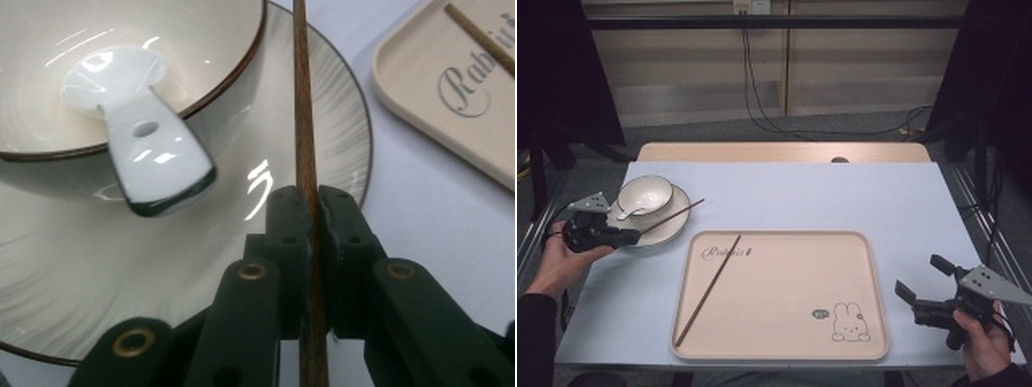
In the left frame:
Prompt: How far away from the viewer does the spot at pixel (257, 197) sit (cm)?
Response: 15.7 centimeters

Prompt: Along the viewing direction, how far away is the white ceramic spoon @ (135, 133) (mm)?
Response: 76 millimeters

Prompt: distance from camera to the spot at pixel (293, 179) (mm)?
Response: 160 millimeters

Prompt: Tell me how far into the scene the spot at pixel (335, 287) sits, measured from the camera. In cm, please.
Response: 7.8 centimeters

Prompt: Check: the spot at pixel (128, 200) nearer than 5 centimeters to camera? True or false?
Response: false

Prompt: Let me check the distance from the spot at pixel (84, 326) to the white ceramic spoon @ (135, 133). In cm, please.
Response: 8.5 centimeters

